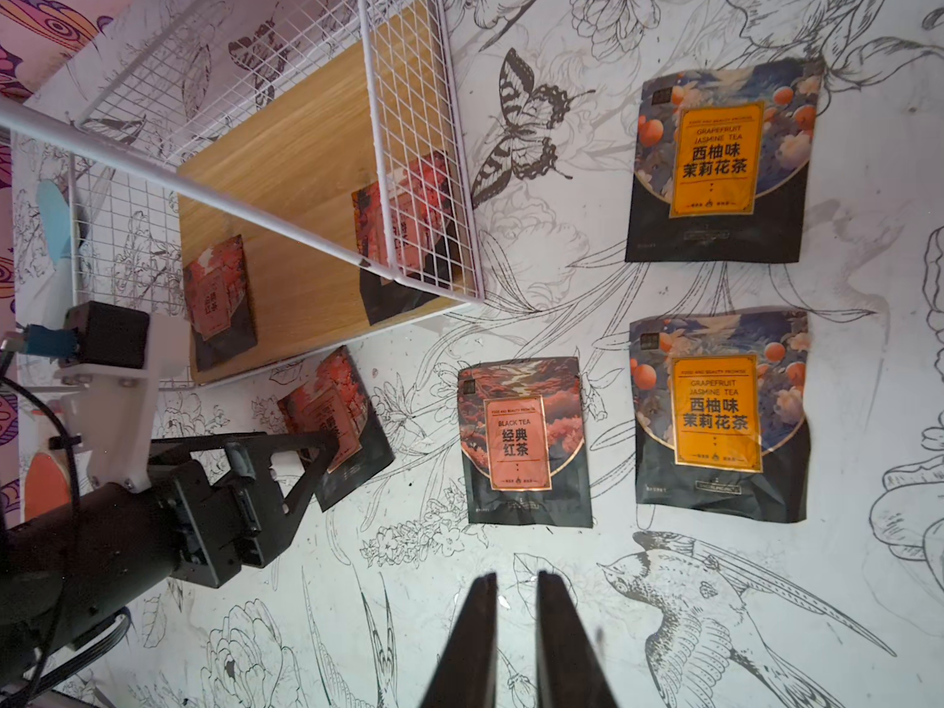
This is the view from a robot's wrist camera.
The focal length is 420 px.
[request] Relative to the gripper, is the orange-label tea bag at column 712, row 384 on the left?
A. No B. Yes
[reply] A.
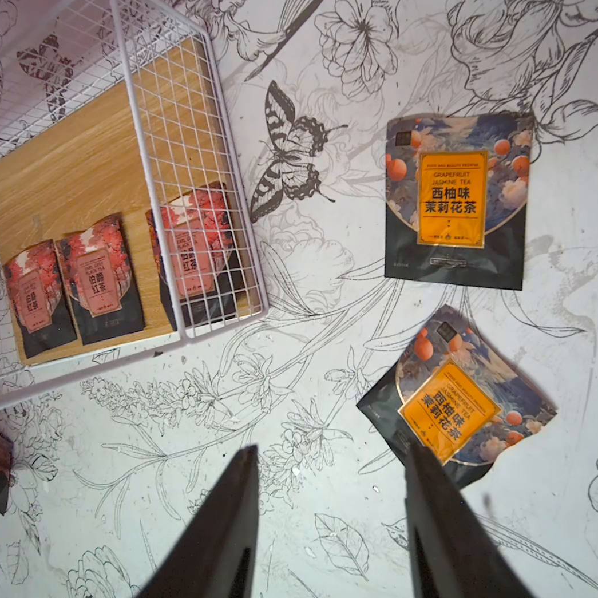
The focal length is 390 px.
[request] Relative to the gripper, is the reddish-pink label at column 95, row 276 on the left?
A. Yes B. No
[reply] A.
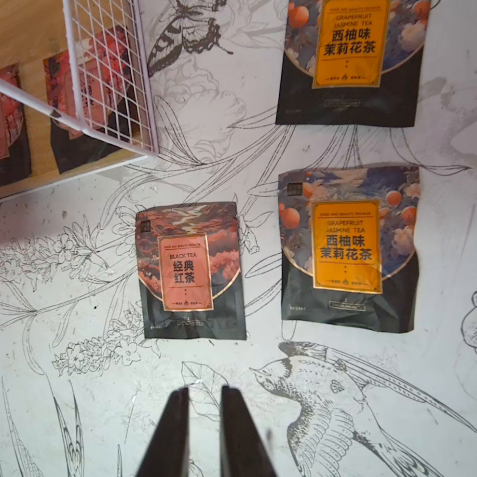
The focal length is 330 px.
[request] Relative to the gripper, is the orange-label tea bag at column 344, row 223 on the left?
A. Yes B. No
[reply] B.
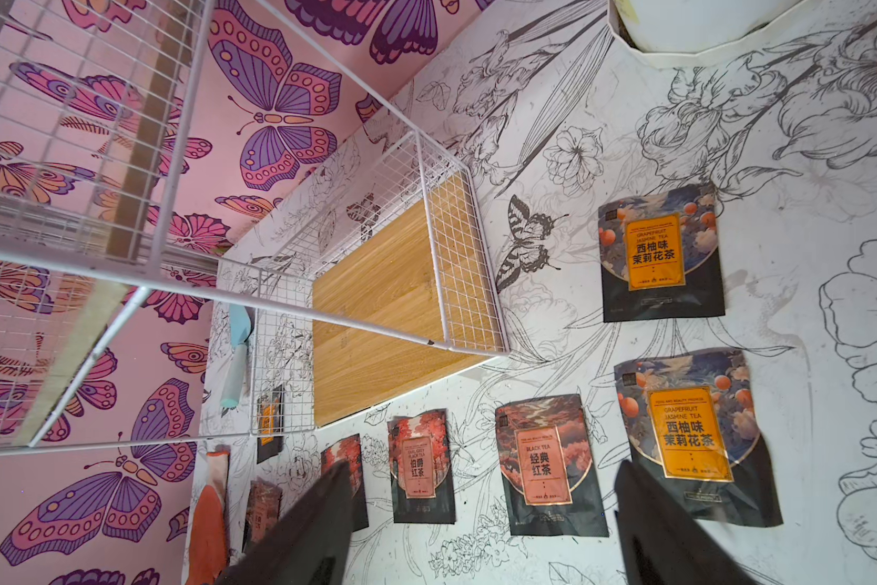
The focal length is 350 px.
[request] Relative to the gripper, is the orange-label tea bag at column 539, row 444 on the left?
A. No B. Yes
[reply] A.
